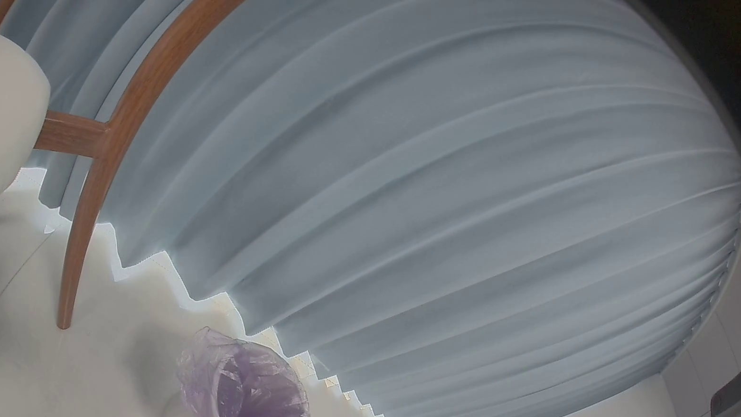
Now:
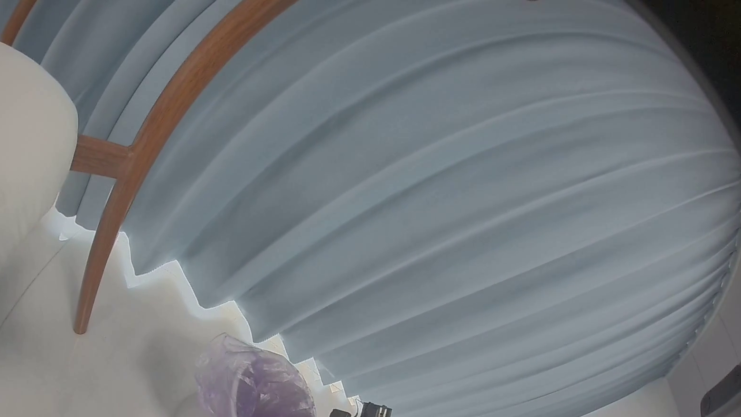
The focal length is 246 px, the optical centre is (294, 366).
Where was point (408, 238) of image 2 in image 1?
[407, 226]
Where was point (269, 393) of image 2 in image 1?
[261, 388]
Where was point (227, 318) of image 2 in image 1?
[219, 311]
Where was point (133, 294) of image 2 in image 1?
[120, 287]
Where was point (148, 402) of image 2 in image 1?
[136, 400]
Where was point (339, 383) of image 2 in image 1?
[334, 378]
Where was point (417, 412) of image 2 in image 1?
[414, 406]
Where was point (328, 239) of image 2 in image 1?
[323, 228]
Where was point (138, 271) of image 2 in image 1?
[125, 263]
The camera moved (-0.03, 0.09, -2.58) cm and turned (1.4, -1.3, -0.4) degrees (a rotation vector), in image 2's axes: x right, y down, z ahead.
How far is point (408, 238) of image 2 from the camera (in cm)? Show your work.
Same point in image 1: (407, 226)
Lens distortion: too large to triangulate
Estimated depth: about 47.7 cm
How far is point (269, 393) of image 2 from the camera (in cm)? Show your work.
Same point in image 1: (261, 388)
Lens distortion: small
With the camera's turn undone = (261, 388) rotated by (-1.4, 1.3, 0.4) degrees = (266, 394)
Disparity in x = 266 - 269 = -3 px, too small to triangulate
Estimated depth: about 52.5 cm
